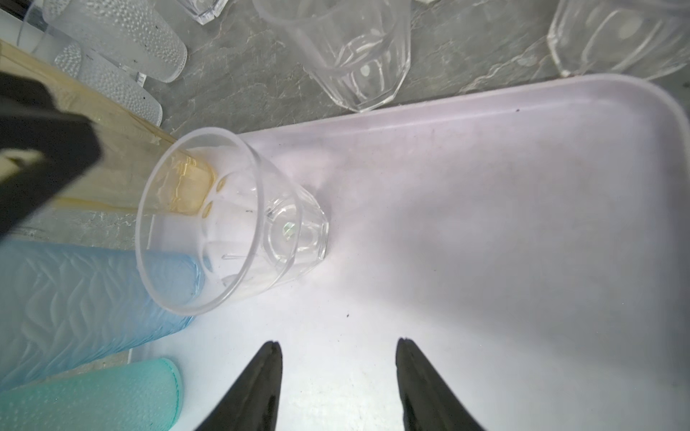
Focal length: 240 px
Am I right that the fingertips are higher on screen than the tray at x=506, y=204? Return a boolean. False.
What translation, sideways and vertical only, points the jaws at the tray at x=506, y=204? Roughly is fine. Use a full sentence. Aligning the claw with the tray at x=506, y=204 in the tool frame takes 0.10 m to the right and 0.03 m up.
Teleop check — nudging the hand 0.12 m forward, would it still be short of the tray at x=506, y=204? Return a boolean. False
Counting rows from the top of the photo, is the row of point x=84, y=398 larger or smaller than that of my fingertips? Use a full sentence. The row number is larger for point x=84, y=398.
